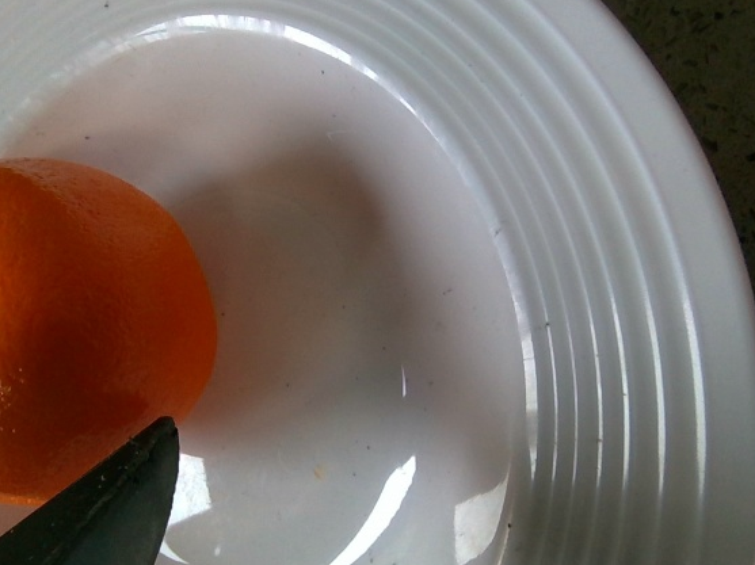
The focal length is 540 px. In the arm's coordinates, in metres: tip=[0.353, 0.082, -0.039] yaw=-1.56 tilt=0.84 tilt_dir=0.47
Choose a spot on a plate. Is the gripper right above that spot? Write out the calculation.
Plate: at (480, 416)
Where the gripper would land: (419, 436)
Error right in the picture ≈ 0.014 m
Error up in the picture ≈ 0.004 m
Picture right, in the arm's axes = (cos(yaw), sin(yaw)) = (cos(-1.56), sin(-1.56)) = (0.011, -1.000)
Picture up, in the arm's axes = (-sin(yaw), cos(yaw)) = (1.000, 0.011)
Move = error right × picture right + error up × picture up = 0.014 × (0.011, -1.000) + 0.004 × (1.000, 0.011) = (0.004, -0.014) m
New position = tip + move = (0.353, 0.082) + (0.004, -0.014) = (0.357, 0.068) m
Distance to move = √(0.004² + (-0.014)²) = 0.015 m
Lined up (within 0.02 m)? 0.015 < 0.02, so yes
